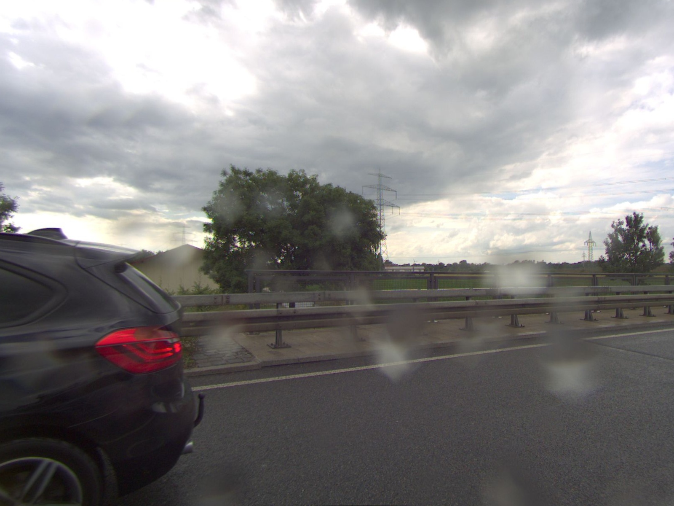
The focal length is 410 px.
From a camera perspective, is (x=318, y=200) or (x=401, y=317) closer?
(x=401, y=317)

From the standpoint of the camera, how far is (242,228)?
26.3 meters

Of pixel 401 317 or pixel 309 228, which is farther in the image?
pixel 309 228

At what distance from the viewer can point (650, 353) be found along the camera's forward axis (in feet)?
21.5

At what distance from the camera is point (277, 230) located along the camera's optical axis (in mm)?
25812

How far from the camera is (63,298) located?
2.07m

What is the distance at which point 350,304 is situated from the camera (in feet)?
22.3

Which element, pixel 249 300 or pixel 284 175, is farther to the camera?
pixel 284 175

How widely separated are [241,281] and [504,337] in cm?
638

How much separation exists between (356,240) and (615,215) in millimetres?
36785

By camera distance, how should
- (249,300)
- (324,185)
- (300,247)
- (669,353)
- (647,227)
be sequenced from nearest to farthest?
(249,300) → (669,353) → (300,247) → (324,185) → (647,227)

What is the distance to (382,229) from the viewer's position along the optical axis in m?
27.9

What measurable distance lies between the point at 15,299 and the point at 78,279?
49cm

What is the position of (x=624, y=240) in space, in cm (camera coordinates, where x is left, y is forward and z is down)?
(-3173, 4374, -135)

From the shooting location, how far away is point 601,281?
1212cm

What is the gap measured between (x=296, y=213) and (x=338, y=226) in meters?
2.85

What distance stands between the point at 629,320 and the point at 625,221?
42.9 metres

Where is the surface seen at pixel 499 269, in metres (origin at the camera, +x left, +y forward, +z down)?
(-4.06, 10.12, 0.39)

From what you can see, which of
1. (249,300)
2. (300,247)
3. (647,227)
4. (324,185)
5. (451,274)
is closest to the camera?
(249,300)

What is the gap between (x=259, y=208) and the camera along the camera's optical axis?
2685 cm

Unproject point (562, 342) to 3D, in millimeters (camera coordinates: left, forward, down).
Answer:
(-4076, 7243, 1552)

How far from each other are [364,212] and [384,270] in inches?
733

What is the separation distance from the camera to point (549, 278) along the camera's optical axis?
10930mm
